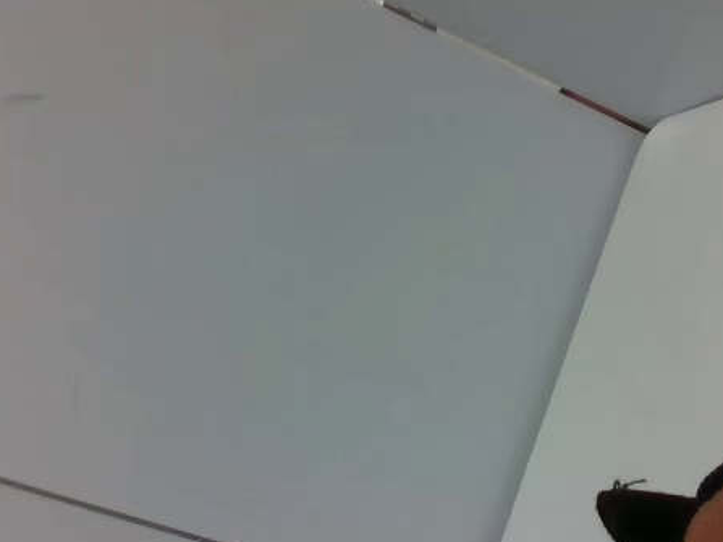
(1) Depth of the spot at pixel (219, 125) from the viewer?
Solution: About 67.2 centimeters
(2) Please report the distance between the lens and the spot at pixel (275, 54).
Solution: About 68.3 centimeters
(3) Does the spot at pixel (364, 304) sit beyond the 96 centimeters mark from the camera?
Solution: No
(4) Which one is deeper in the image, the spot at pixel (621, 127) or the spot at pixel (128, 512)?
Solution: The spot at pixel (621, 127)
(5) Please tell me the depth of the spot at pixel (693, 191) as seen from the camera.
Solution: About 64.4 centimeters
(6) The spot at pixel (340, 112) is less than 54 centimeters from camera, true?
Solution: No
